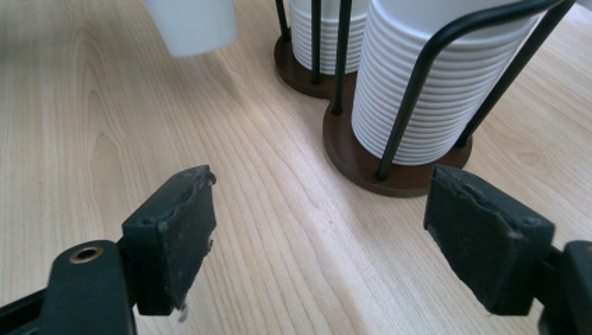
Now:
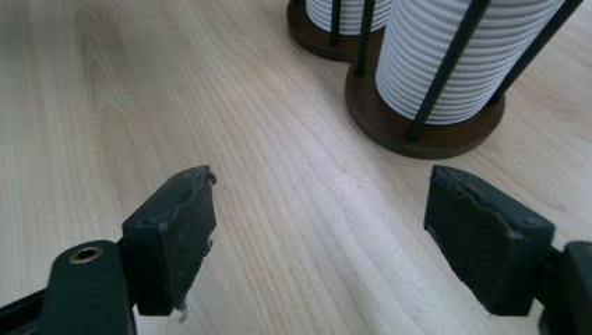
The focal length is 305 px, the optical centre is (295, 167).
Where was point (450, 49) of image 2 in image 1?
[402, 105]
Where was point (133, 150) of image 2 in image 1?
[120, 177]
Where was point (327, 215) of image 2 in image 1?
[297, 249]
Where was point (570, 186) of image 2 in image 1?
hidden
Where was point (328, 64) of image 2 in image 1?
[310, 101]
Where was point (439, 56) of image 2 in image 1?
[399, 107]
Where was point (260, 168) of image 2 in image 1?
[237, 200]
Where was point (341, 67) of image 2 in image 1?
[322, 104]
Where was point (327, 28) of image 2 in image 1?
[309, 67]
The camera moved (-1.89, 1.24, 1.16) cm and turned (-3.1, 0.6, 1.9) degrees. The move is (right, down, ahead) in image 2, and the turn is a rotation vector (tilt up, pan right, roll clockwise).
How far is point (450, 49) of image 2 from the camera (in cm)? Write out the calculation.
Match in image 1: (402, 105)
Lens distortion: small
Without the rotation = (402, 105) rotated by (3.1, -0.6, -1.9) degrees = (397, 84)
Disparity in x = 397 - 450 = -53 px
Pixels from centre = 397 - 295 = 102 px
Depth = (focal length × move right - pixels from centre × move ahead) / disparity = (305 × (-1.89) - 102 × 1.16) / (-53) = (-576.45 - 118.32) / (-53) = -694.77 / (-53) = 13.1 cm
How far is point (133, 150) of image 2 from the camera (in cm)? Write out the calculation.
Match in image 1: (120, 177)
Lens distortion: small
Without the rotation = (120, 177) rotated by (3.1, -0.6, -1.9) degrees = (116, 166)
Disparity in x = 116 - 133 = -17 px
Pixels from centre = 116 - 295 = -179 px
Depth = (focal length × move right - pixels from centre × move ahead) / disparity = (305 × (-1.89) - (-179) × 1.16) / (-17) = (-576.45 - (-207.64)) / (-17) = -368.81 / (-17) = 21.7 cm
